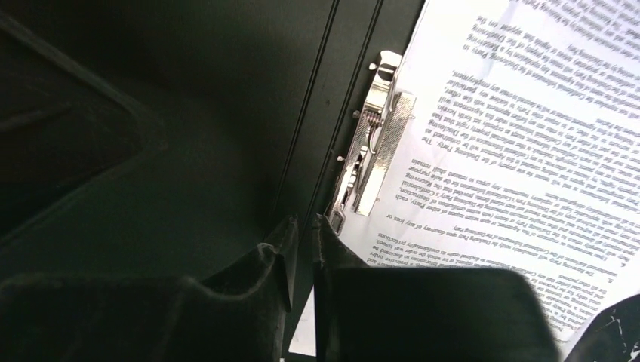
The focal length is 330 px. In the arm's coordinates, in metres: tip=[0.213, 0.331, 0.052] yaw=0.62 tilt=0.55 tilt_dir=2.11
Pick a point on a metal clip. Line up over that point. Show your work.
Metal clip: at (370, 116)
Where the gripper would land: (302, 197)
Offset right in the picture ≈ 0.035 m
Offset up in the picture ≈ 0.044 m
Picture right, in the arm's axes = (cos(yaw), sin(yaw)) = (cos(0.62), sin(0.62)) = (0.814, 0.581)
Picture up, in the arm's axes = (-sin(yaw), cos(yaw)) = (-0.581, 0.814)
Move = offset right × picture right + offset up × picture up = 0.035 × (0.814, 0.581) + 0.044 × (-0.581, 0.814) = (0.003, 0.056) m
Goal = tip + move = (0.213, 0.331) + (0.003, 0.056) = (0.216, 0.387) m
Length of the move = √(0.003² + 0.056²) = 0.056 m
Lined up before moving (within 0.02 m)? 0.056 ≥ 0.02, so no
